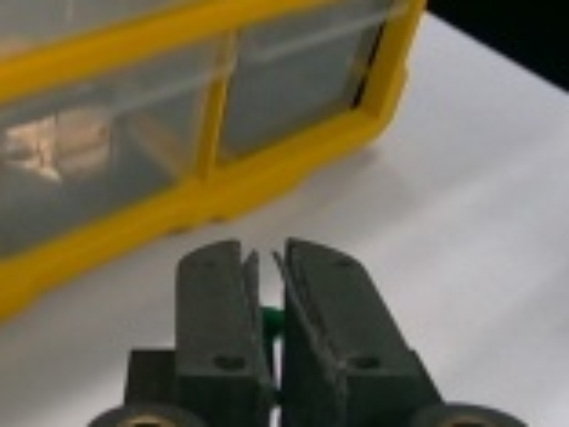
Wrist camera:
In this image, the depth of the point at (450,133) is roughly 50.5 centimeters.
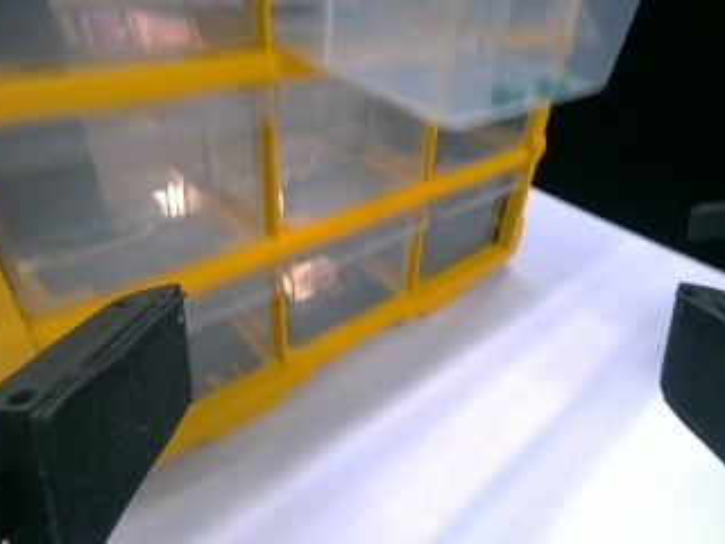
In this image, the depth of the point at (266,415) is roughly 31.7 centimeters.
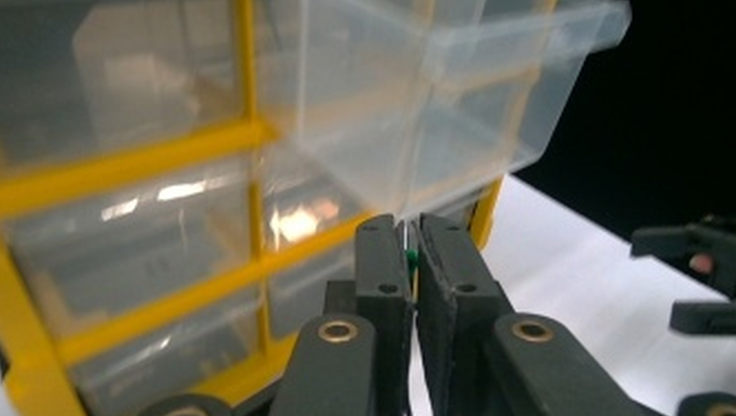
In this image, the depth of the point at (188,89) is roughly 22.2 centimeters.
